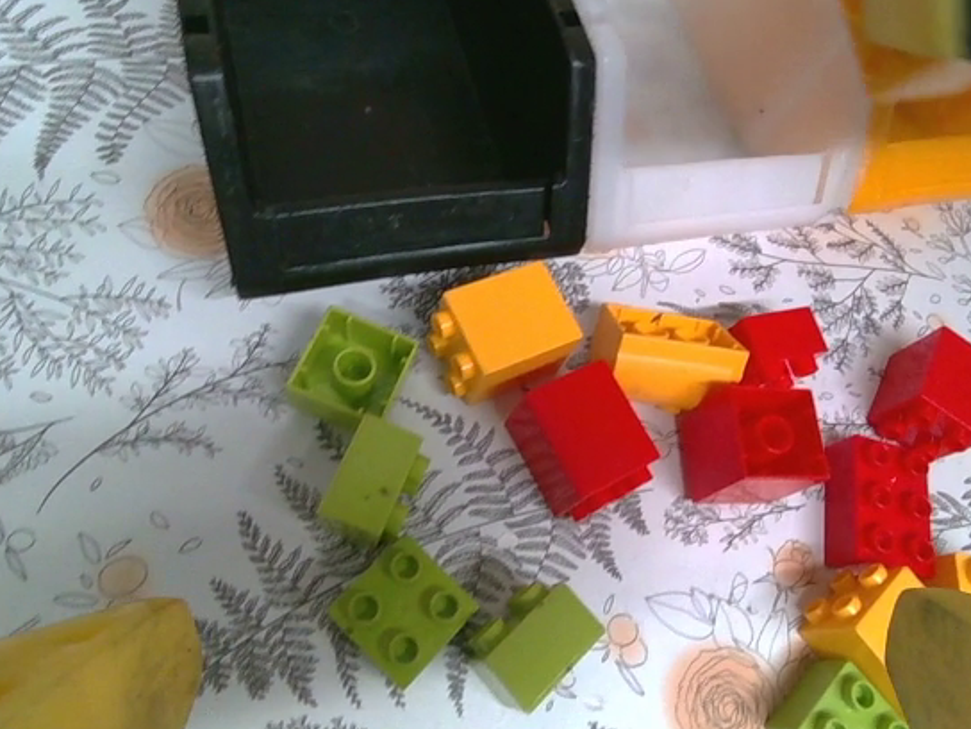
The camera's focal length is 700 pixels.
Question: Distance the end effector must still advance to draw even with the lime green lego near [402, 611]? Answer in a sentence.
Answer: The approach depth from the fingertips to the lime green lego near [402, 611] is about 8.0 centimeters.

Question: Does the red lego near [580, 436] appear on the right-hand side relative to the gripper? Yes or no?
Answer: Yes.

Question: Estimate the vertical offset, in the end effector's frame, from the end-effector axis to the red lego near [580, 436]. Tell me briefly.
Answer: It's 4.4 centimeters down in the gripper's frame.

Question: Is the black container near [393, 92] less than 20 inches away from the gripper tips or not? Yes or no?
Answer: Yes.

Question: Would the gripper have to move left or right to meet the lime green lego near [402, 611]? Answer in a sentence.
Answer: Aligning the TCP with the lime green lego near [402, 611] requires a shift to the left.

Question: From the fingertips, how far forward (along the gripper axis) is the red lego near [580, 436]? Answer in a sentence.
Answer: Along where the gripper points, the separation between its tips and the red lego near [580, 436] is 12.1 centimeters.

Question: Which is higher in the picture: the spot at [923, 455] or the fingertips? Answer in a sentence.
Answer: In the picture, the spot at [923, 455] appears higher than the fingertips.

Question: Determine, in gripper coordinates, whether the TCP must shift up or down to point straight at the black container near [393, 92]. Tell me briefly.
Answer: Move up.

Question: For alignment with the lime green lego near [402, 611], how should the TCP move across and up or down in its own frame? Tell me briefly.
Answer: You'd move 3.9 centimeters left and 7.8 centimeters down.

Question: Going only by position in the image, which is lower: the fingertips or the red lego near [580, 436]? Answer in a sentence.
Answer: The fingertips are lower in the image.

